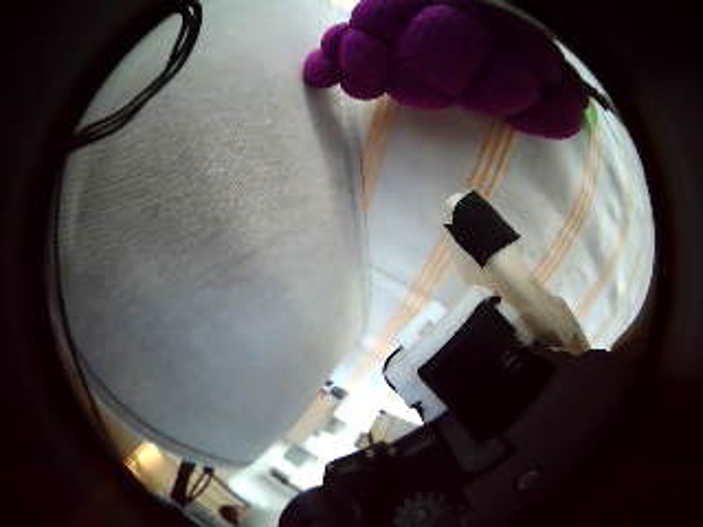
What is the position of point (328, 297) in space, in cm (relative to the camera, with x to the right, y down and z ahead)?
(-1.3, 2.2, 9.4)

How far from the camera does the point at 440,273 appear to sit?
101mm

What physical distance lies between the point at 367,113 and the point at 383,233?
0.077 metres

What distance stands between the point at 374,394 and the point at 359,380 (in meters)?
0.045

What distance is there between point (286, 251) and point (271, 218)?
0.047ft

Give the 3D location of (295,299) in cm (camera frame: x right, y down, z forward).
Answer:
(-2.4, 1.8, 7.1)

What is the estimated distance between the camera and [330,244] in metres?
0.088

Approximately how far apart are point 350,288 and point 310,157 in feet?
0.277

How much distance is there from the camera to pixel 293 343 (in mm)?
73

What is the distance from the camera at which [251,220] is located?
0.159ft

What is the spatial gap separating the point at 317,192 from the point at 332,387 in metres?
0.723

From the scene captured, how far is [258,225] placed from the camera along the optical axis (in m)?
0.051

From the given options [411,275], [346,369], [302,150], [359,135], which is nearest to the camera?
[302,150]

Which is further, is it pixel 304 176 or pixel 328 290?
pixel 328 290

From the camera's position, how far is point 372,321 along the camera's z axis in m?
0.154

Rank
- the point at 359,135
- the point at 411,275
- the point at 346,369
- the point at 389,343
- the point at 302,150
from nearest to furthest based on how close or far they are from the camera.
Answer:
the point at 302,150 → the point at 359,135 → the point at 411,275 → the point at 389,343 → the point at 346,369

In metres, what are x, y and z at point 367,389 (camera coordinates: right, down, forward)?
(0.030, 0.225, 0.242)

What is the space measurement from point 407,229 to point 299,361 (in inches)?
3.90

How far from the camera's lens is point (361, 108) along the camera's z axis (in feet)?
0.257

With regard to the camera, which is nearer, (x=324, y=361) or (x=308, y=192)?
(x=308, y=192)

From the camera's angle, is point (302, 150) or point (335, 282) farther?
point (335, 282)

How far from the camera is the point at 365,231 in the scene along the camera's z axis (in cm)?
11.7

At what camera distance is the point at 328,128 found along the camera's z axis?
0.233 feet
